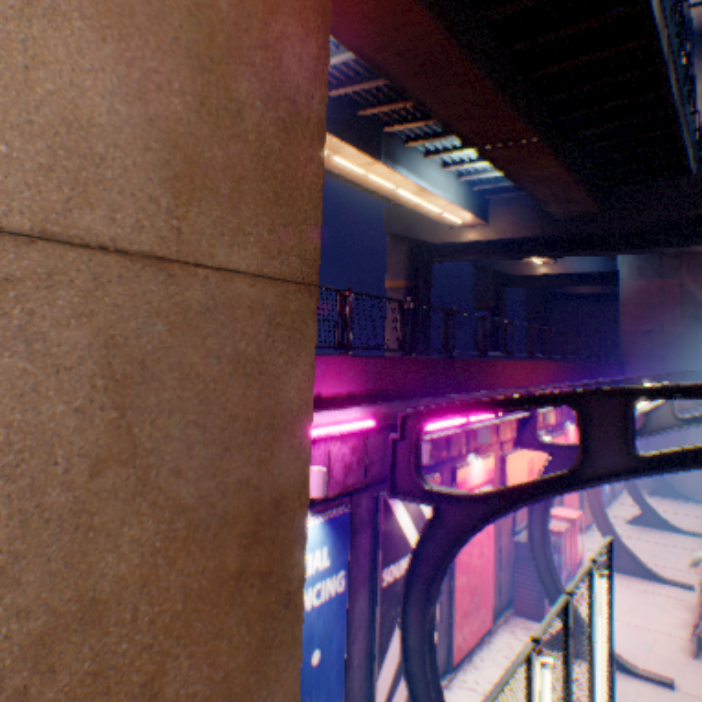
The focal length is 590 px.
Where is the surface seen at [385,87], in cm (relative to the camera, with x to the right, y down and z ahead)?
(108, -831, 1750)

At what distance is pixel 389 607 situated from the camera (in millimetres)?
11681

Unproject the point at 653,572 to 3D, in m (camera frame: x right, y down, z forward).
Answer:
(9.99, 7.17, 21.24)

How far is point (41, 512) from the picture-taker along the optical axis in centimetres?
135

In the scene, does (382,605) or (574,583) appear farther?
(382,605)

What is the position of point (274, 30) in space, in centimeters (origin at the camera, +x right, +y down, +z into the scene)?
(-27, -113, 192)

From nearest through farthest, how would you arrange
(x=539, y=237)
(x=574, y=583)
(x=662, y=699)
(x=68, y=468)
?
(x=68, y=468), (x=574, y=583), (x=662, y=699), (x=539, y=237)

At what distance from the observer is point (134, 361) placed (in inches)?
60.4

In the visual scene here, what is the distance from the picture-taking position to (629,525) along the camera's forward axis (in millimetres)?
27863

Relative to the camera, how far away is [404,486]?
10.3 m

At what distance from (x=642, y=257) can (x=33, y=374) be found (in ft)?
129

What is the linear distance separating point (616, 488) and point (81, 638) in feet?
117

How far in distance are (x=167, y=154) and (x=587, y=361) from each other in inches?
1121

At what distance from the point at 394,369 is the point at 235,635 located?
10.0 m

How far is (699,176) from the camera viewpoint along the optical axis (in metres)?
25.1

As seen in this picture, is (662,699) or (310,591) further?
(662,699)

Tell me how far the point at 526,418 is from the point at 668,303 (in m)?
23.6

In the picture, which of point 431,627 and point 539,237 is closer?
point 431,627

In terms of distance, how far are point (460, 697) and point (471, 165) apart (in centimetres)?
1871

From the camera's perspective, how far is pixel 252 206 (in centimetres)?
188

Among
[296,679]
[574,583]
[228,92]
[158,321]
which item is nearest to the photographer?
[158,321]

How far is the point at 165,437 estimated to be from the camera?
64.7 inches

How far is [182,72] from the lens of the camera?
1594 millimetres
